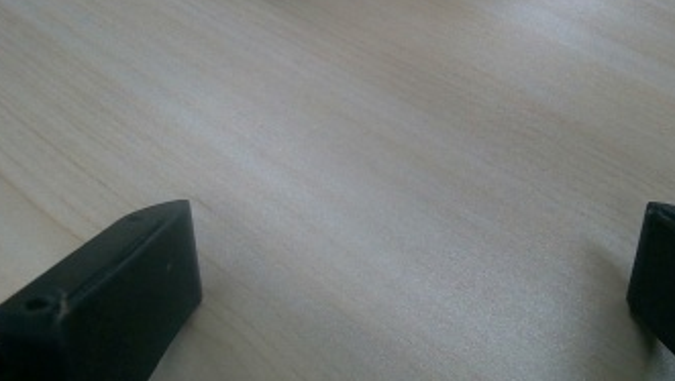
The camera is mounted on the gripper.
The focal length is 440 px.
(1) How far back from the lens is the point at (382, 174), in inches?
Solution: about 4.3 inches
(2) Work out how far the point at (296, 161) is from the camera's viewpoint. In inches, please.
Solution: about 4.4 inches
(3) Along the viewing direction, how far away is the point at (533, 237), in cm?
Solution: about 10.0 centimetres
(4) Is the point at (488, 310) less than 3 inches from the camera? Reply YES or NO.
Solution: NO
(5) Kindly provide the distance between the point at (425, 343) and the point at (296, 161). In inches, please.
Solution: about 2.1 inches
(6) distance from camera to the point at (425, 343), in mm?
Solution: about 91 millimetres
